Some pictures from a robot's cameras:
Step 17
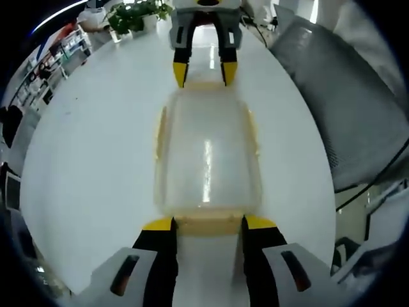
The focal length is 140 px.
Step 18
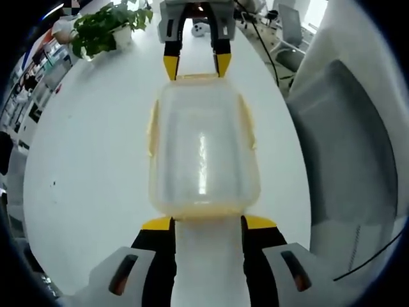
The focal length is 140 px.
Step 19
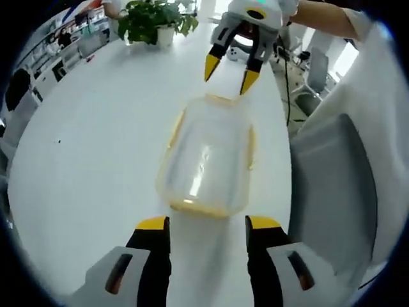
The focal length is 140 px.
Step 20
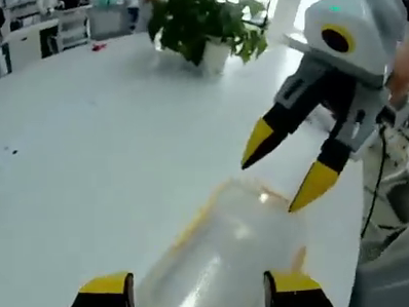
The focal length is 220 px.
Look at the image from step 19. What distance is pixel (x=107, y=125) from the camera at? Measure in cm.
That's 24.4 cm.

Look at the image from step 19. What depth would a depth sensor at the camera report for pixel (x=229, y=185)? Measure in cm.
Approximately 22.7 cm.

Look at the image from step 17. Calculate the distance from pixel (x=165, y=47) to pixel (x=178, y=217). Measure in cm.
Close to 44.2 cm.

